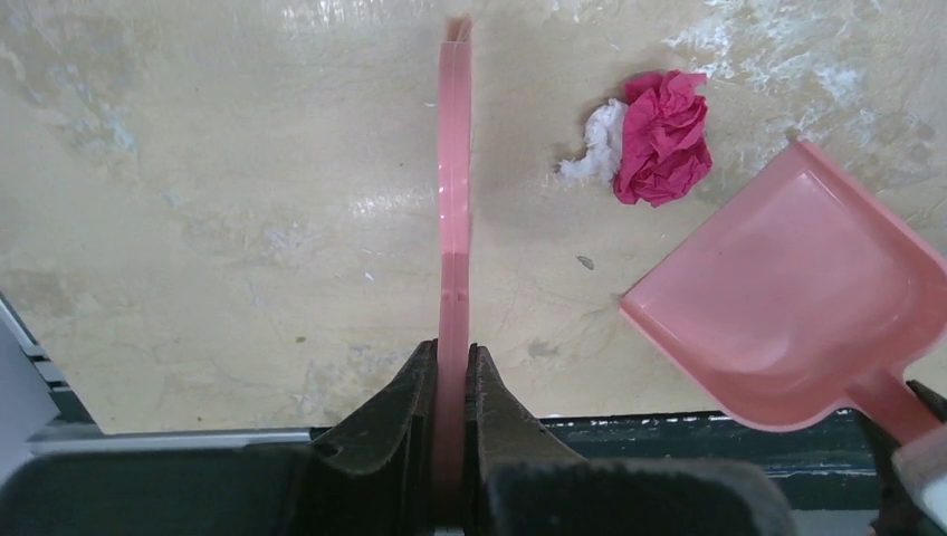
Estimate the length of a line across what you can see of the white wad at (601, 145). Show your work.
Real span ≈ 4.8 cm
Endpoints: (579, 180), (627, 107)
Apparent span = √((627 - 579)² + (180 - 107)²) = 87 px
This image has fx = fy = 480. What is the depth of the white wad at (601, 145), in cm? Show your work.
Depth = focal length × real span / apparent span = 480 × 4.8 / 87 = 26.5 cm
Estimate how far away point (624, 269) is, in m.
0.32
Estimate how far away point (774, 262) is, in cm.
29.8
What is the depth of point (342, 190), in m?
0.30
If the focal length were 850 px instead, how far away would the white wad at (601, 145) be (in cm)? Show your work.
Depth = focal length × real span / apparent span = 850 × 4.8 / 87 = 46.9 cm
